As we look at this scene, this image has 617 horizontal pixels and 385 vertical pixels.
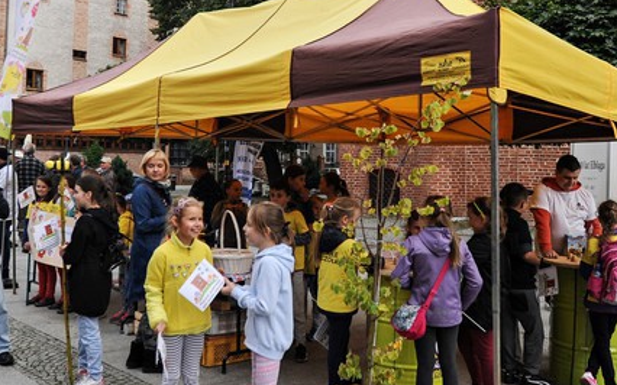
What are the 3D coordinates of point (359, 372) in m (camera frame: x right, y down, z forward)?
(0.31, 1.09, 3.70)

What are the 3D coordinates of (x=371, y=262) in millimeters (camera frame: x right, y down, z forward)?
(435, 482, 4181)

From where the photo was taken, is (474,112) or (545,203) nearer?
(545,203)

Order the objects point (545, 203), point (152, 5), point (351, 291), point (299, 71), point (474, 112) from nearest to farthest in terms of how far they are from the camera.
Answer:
point (351, 291), point (299, 71), point (545, 203), point (474, 112), point (152, 5)

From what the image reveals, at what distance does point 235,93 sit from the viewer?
14.9ft

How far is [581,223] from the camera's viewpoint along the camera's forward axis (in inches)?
218

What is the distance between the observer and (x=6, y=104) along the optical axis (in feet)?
21.8

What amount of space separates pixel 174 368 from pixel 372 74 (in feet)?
7.33

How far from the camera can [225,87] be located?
4.62 metres

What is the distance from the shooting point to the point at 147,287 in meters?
3.81

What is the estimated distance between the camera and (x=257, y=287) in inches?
138

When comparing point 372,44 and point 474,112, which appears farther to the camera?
point 474,112

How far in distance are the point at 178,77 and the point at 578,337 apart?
3.97 metres

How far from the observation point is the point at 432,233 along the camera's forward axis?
4.01 metres

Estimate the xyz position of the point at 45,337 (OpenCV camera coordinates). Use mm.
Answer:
(-2822, 1561, 6582)

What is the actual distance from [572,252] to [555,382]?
1.14m

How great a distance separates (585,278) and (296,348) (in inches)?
108

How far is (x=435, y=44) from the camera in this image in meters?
3.53

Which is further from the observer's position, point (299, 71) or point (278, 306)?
point (299, 71)

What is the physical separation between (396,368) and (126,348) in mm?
3082

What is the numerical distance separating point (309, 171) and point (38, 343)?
15327mm

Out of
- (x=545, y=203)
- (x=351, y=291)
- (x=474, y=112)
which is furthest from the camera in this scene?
(x=474, y=112)

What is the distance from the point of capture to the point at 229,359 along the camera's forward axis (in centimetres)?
564
